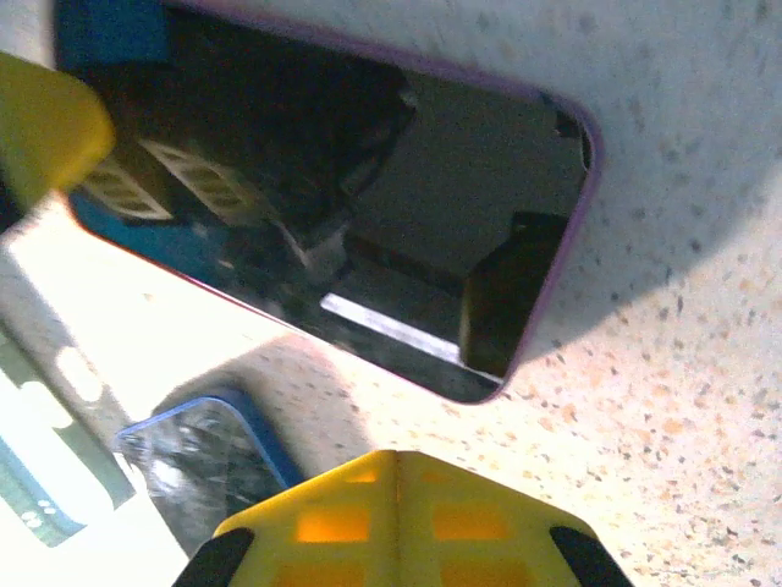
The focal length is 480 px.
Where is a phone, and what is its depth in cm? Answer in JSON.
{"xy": [379, 196], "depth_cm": 11.9}
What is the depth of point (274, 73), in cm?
11.8
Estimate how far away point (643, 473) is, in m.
0.123
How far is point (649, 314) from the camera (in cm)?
11.1
